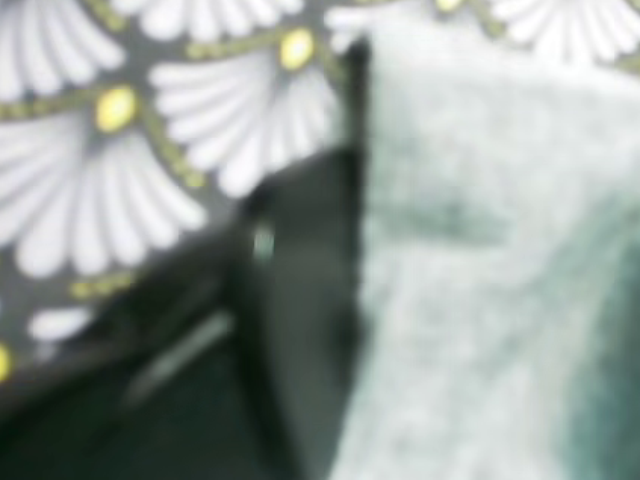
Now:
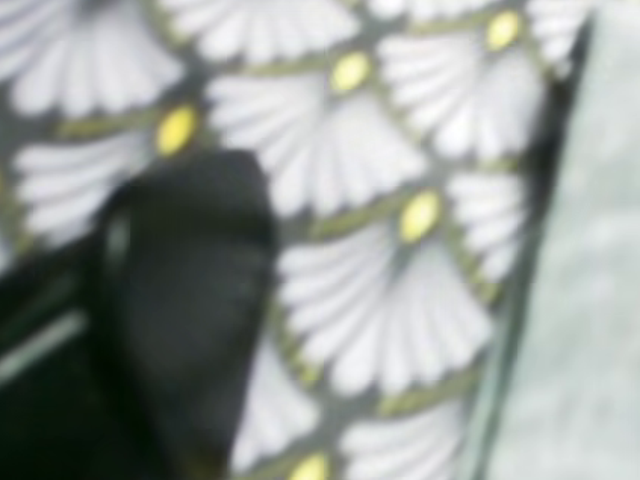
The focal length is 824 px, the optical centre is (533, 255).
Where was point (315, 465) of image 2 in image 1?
out of view
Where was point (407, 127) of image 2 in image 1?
[187, 166]
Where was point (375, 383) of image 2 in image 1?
hidden
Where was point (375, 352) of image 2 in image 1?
hidden
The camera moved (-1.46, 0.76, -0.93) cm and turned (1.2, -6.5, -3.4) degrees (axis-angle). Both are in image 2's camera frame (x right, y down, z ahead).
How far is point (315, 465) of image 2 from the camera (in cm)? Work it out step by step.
In image 1: out of view, so can't triangulate
Estimated depth ≈ 11.2 cm
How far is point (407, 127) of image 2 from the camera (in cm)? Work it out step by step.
In image 1: (187, 166)
Lens distortion: small
Without the rotation = (187, 166) rotated by (-1.2, 6.5, 3.4) degrees = (298, 170)
Disparity in x = 298 - 407 = -109 px
Pixels from centre = 298 - 533 = -235 px
Depth = (focal length * move right - pixels from centre * move ahead) / disparity = (824 * (-1.46) - (-235) * (-0.93)) / (-109) = (-1203.04 - 218.55) / (-109) = -1421.59 / (-109) = 13.0 cm
